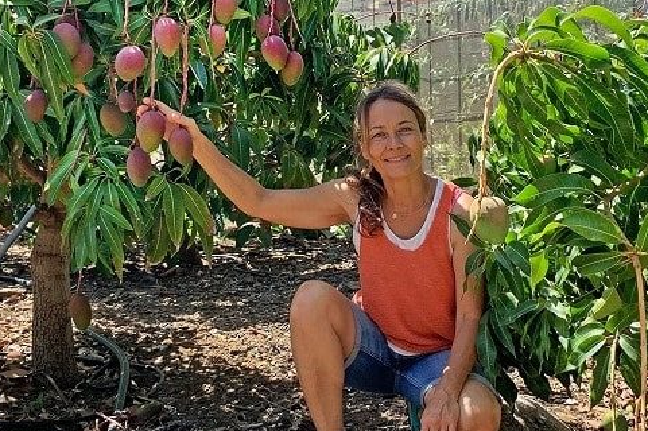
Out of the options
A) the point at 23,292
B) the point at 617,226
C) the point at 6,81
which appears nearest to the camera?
the point at 617,226

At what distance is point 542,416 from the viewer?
2.73 meters

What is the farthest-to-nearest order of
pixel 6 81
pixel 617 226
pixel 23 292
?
pixel 23 292, pixel 6 81, pixel 617 226

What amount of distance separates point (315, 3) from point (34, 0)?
2.16ft

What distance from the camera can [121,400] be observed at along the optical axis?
121 inches

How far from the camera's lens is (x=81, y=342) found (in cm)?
391

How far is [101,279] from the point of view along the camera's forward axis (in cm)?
538

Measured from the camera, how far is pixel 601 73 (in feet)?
6.30

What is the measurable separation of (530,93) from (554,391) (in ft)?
5.21

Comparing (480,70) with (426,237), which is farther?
(480,70)

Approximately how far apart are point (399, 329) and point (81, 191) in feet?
2.73

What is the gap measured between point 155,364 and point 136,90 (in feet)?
5.33

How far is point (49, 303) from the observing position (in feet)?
10.7

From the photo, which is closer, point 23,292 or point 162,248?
point 162,248

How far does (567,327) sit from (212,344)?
81.9 inches

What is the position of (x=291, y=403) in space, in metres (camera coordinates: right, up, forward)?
(-0.10, -0.58, 3.15)

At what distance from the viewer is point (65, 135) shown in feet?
7.34

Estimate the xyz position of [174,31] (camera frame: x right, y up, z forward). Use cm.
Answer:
(-29, 35, 195)

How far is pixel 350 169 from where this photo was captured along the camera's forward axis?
264 cm

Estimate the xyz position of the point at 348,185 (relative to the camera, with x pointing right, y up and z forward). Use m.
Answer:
(0.06, 0.07, 2.46)

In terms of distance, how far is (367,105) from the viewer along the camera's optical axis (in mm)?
2371

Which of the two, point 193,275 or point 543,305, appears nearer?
point 543,305

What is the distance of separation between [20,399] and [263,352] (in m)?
0.99
